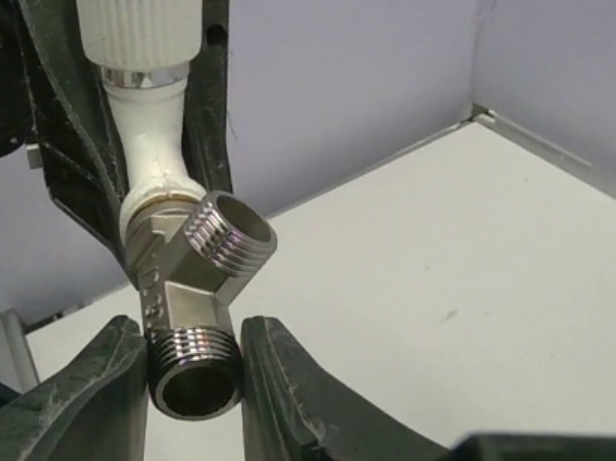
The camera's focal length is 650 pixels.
1. Range to the surface at <369, 39>? Tell me briefly.
The depth is 87.5 centimeters.
2. Need the closer of the surface at <303, 181> and the surface at <66, 141> to the camera. Tell me briefly.
The surface at <66, 141>.
3. Hey, which is nearer the camera, the surface at <126, 234> or the surface at <517, 156>? Tell me briefly.
It's the surface at <126, 234>.
4. I need to know if the surface at <415, 90> is closer than 65 centimeters to the camera. (Y/N)
N
